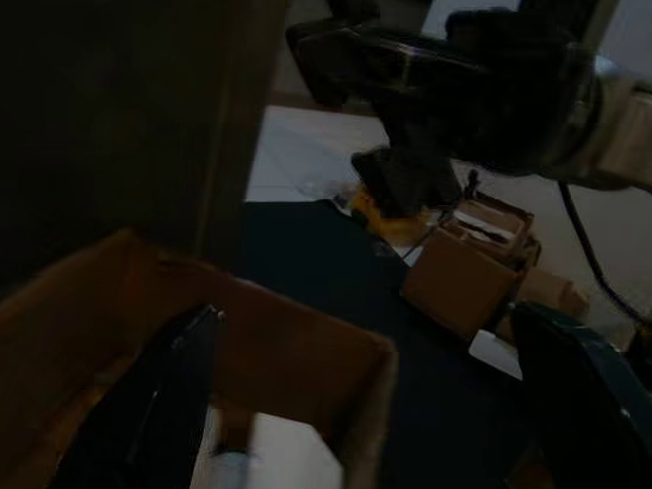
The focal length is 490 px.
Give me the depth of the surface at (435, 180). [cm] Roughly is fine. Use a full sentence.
The distance between the lens and the surface at (435, 180) is 22 cm.
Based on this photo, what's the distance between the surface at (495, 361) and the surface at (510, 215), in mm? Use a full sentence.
Taking depth into account, the surface at (495, 361) and the surface at (510, 215) are 353 mm apart.
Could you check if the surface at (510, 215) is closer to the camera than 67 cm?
No.
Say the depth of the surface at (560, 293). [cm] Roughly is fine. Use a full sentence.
The depth of the surface at (560, 293) is 106 cm.
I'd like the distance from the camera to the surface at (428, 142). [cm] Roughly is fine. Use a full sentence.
The surface at (428, 142) sits 19 cm from the camera.
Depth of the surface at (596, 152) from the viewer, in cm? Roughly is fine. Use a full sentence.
The z-distance from the camera to the surface at (596, 152) is 22 cm.
